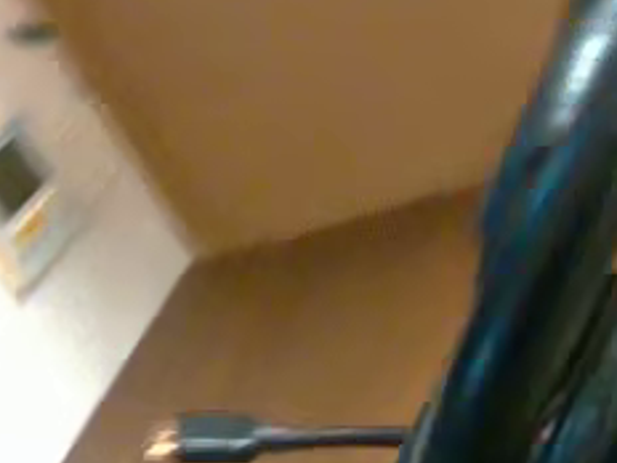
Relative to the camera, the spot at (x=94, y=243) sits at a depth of 93.5 centimeters.
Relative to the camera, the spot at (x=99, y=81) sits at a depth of 97.5 centimeters.
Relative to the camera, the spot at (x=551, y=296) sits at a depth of 6.7 centimeters.
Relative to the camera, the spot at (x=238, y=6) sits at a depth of 87.5 centimeters.
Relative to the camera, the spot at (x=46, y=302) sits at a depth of 85.9 centimeters.
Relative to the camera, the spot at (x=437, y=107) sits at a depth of 87.1 centimeters.
